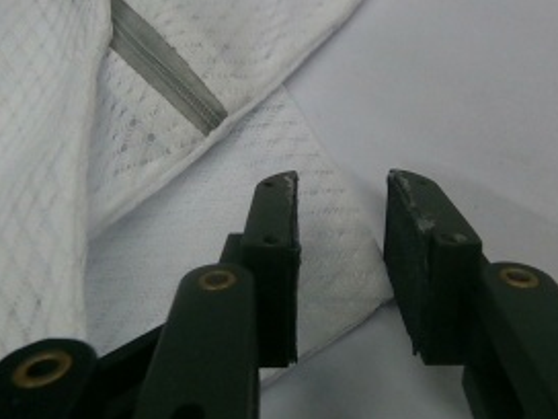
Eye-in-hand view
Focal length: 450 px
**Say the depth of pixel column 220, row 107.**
0.141 m

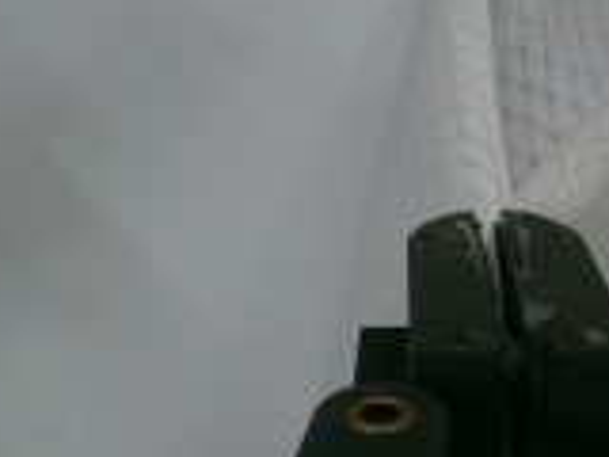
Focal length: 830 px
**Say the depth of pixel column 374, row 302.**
0.204 m

